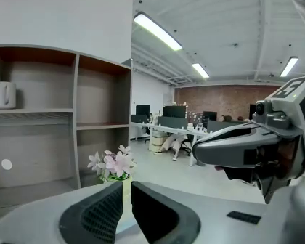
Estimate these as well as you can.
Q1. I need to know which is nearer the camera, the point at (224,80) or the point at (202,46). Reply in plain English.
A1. In this photo, of the point at (224,80) and the point at (202,46), the one closer to the camera is the point at (202,46).

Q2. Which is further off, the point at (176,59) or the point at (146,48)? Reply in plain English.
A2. Comparing the point at (146,48) and the point at (176,59), the more distant object is the point at (176,59).

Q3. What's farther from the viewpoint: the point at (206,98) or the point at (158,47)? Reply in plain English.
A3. Measured from the camera, the farther of the point at (206,98) and the point at (158,47) is the point at (206,98).

